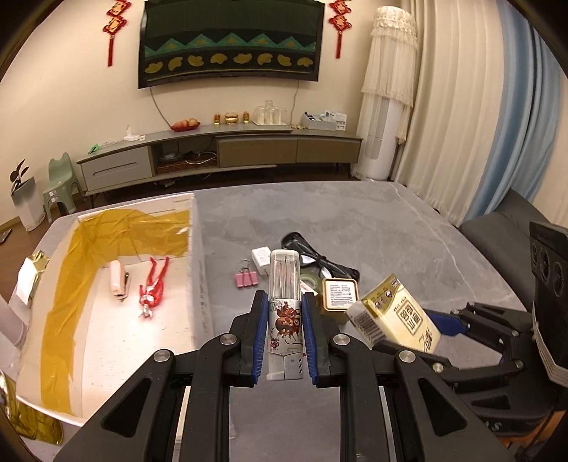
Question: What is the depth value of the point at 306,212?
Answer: 51.2 cm.

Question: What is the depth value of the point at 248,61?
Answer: 119.7 cm.

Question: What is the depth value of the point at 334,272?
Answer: 33.5 cm.

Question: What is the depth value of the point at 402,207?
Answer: 59.2 cm.

